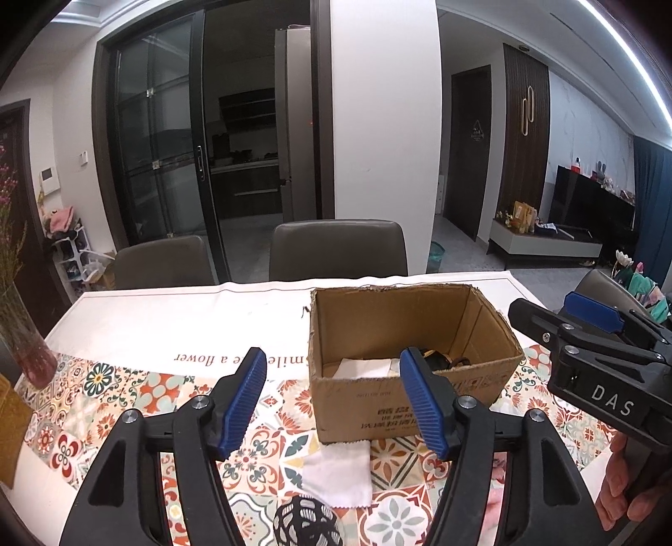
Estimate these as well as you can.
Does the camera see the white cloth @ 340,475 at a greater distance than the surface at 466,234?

no

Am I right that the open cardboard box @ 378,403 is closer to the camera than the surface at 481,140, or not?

yes

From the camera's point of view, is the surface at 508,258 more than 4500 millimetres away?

no

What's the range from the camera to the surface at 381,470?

26.1 centimetres

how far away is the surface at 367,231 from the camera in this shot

68.9 centimetres

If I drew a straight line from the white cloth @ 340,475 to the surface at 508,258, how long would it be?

250.5 centimetres

